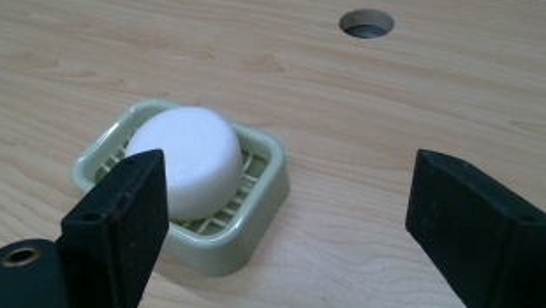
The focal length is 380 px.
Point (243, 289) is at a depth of 20.8cm.
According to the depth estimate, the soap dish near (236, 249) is 20.2cm from the camera.
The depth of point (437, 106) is 28.7cm.
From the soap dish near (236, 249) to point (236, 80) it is 16.8cm.
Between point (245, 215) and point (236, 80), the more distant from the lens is point (236, 80).
